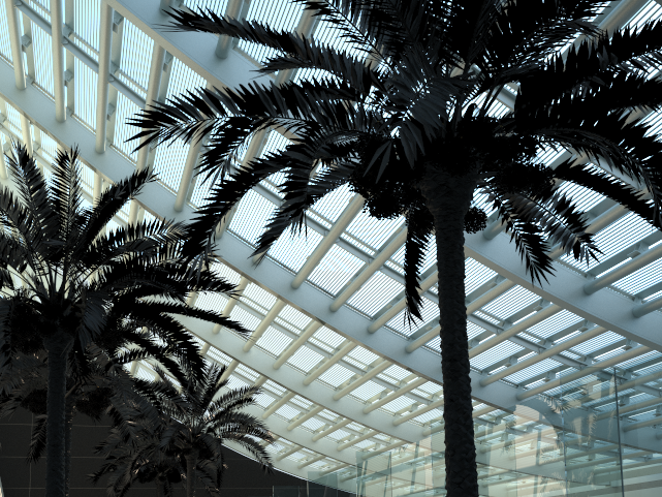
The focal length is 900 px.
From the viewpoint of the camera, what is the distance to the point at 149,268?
12.3 meters

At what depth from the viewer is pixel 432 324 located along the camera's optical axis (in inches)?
741

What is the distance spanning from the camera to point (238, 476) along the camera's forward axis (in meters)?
36.4

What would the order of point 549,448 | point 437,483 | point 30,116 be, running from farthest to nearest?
point 30,116, point 437,483, point 549,448

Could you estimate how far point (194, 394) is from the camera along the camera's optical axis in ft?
45.2

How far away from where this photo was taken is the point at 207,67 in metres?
13.9

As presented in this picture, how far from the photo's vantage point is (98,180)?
20.8m

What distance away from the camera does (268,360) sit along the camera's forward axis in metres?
25.3

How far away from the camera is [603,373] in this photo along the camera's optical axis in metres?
7.13

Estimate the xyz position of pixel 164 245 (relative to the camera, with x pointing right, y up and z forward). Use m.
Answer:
(-2.17, 0.02, 12.19)

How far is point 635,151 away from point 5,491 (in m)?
32.4

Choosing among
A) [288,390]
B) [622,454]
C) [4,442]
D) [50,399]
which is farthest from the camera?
[4,442]

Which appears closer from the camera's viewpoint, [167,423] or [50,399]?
[50,399]

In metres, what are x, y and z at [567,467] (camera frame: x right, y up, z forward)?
(1.85, -1.69, 6.77)

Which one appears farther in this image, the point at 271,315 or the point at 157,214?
the point at 271,315

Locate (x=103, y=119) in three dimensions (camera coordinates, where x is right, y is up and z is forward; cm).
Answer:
(-427, 236, 1818)

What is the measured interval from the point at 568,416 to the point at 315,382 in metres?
18.8

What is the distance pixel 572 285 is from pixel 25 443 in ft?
87.3

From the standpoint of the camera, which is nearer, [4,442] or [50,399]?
[50,399]

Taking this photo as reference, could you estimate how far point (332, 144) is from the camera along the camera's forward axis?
333 inches

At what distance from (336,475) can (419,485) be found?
3980 mm

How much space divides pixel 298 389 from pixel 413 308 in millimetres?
15947

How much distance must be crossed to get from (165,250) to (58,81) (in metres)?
7.24
